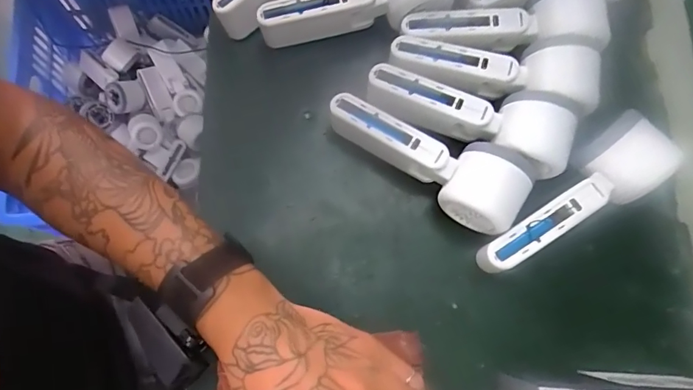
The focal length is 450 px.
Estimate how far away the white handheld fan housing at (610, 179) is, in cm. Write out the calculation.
Opposite edges: (488, 272), (656, 126)
Physical size ≈ 17.1 cm
Apparent size = √((656 - 488)² + (272 - 126)²) = 223 px
Distance from the camera = focal length · physical size / apparent size = 450 · 17.1 / 223 = 34.5 cm
